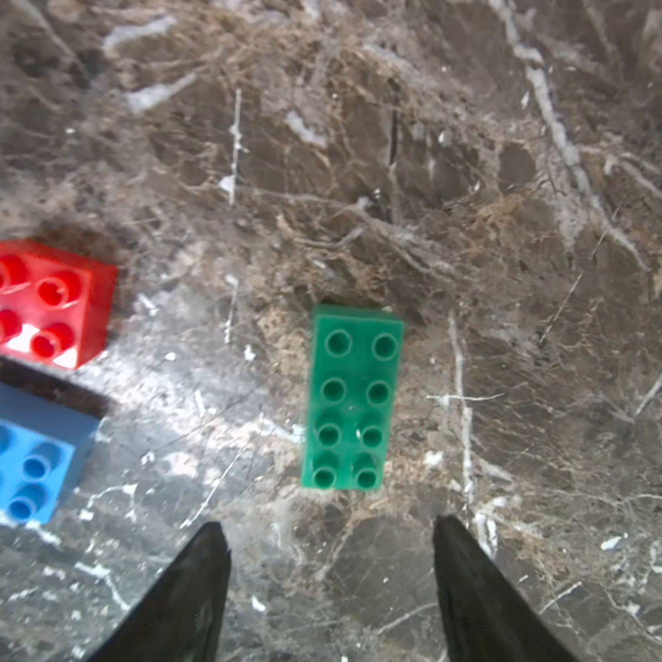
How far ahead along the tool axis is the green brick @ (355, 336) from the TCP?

About 2.1 in

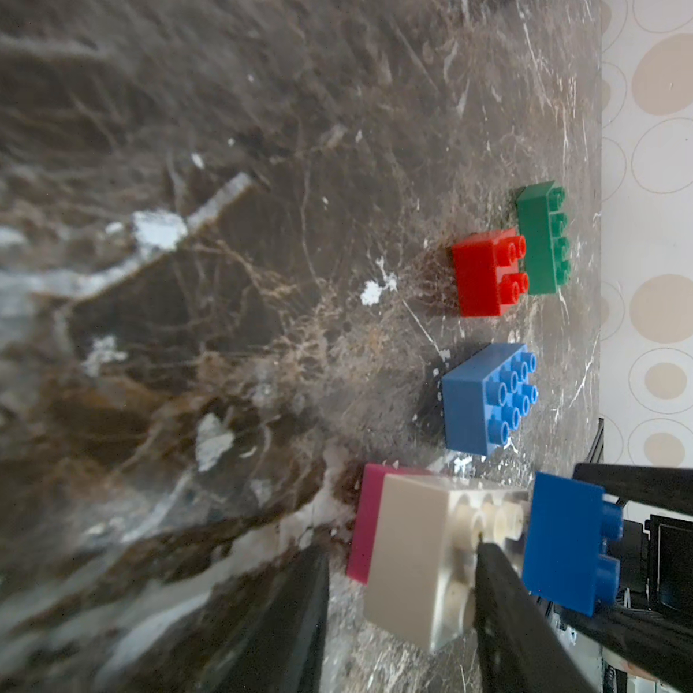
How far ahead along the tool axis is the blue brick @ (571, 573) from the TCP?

About 0.3 in

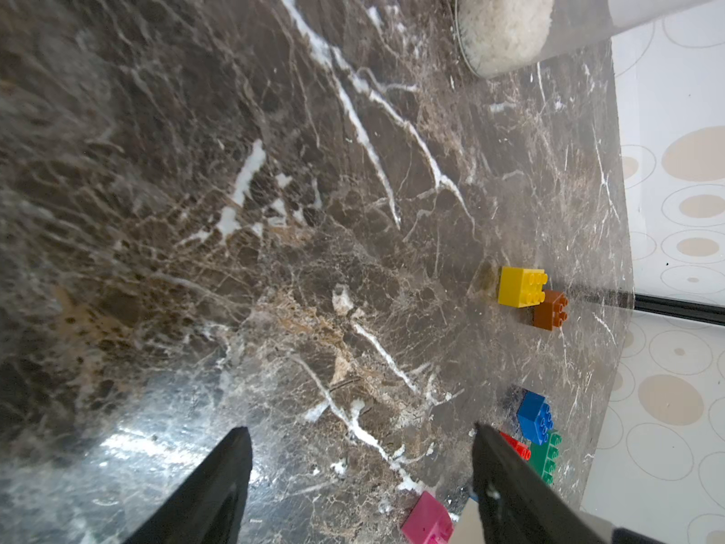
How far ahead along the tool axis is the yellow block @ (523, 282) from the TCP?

About 6.6 in

